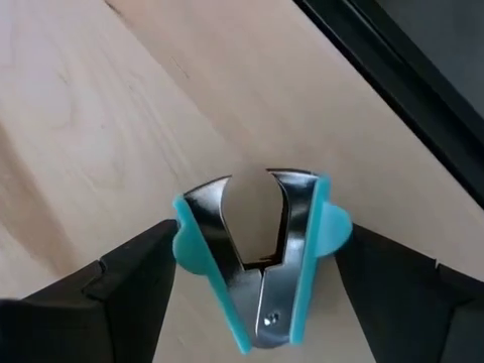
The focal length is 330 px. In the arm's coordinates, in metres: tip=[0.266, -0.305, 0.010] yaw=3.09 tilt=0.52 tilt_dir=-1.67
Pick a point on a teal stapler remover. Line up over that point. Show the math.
Teal stapler remover: pixel (256, 266)
Where the gripper would land: (256, 241)
Offset right in the image: about -0.002 m
Offset up in the image: about -0.007 m
Image right, in the arm's axes = (cos(yaw), sin(yaw)) = (cos(3.09), sin(3.09)) = (-0.999, 0.052)
Image up, in the arm's axes = (-sin(yaw), cos(yaw)) = (-0.052, -0.999)
Move = offset right * image right + offset up * image up = -0.002 * (-0.999, 0.052) + (-0.007) * (-0.052, -0.999) = (0.002, 0.007) m
Target = tip + move = (0.266, -0.305) + (0.002, 0.007) = (0.268, -0.298) m
Length of the move = sqrt(0.002^2 + 0.007^2) = 0.007 m
Lined up to begin with (within 0.02 m)? 0.007 < 0.02, so yes
